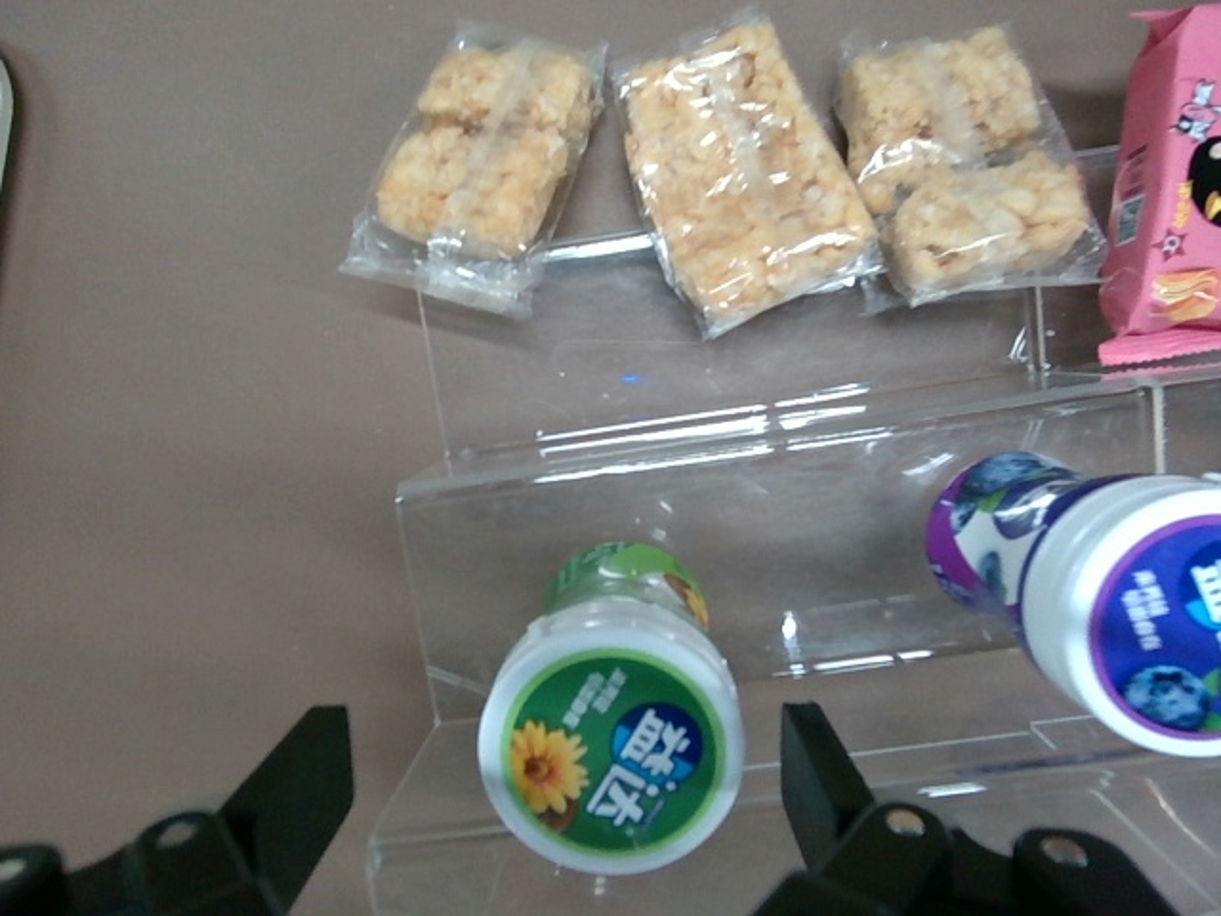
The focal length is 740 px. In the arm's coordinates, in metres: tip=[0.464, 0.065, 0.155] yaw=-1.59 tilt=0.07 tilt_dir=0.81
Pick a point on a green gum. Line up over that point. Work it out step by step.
Green gum: pixel (611, 733)
Spot straight below the gripper: (572, 711)
Offset right in the picture ~ 0.008 m
Offset up in the picture ~ -0.002 m
Picture right, in the arm's axes = (cos(yaw), sin(yaw)) = (cos(-1.59), sin(-1.59)) = (-0.019, -1.000)
Picture up, in the arm's axes = (-sin(yaw), cos(yaw)) = (1.000, -0.019)
Move = offset right * picture right + offset up * picture up = 0.008 * (-0.019, -1.000) + (-0.002) * (1.000, -0.019) = (-0.002, -0.008) m
Goal = tip + move = (0.464, 0.065) + (-0.002, -0.008) = (0.462, 0.057) m
Distance to move = sqrt((-0.002)**2 + (-0.008)**2) = 0.008 m
Lined up before moving (within 0.02 m)? 0.008 < 0.02, so yes
